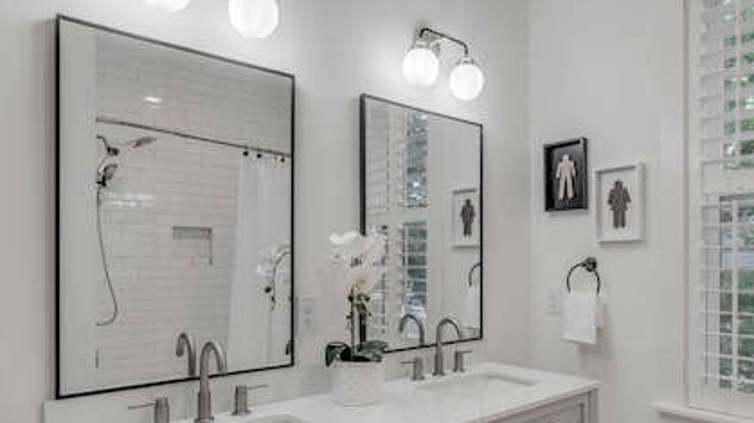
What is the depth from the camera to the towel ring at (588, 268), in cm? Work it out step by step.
Edge pixels: (595, 257), (595, 292)
True size across the line of sight ~ 15.0 cm
Size in pixels = 292 - 257 = 35 px
Focal length ~ 560 px
Distance = focal length * true size / size in pixels = 560 * 15.0 / 35 = 240.0 cm
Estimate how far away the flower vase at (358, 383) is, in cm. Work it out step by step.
Edge pixels: (332, 383), (384, 383)
True size across the line of sight ~ 15.9 cm
Size in pixels = 384 - 332 = 52 px
Distance = focal length * true size / size in pixels = 560 * 15.9 / 52 = 171.2 cm
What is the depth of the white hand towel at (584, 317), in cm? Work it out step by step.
Edge pixels: (581, 290), (581, 344)
True size across the line of sight ~ 22.6 cm
Size in pixels = 344 - 290 = 54 px
Distance = focal length * true size / size in pixels = 560 * 22.6 / 54 = 234.4 cm
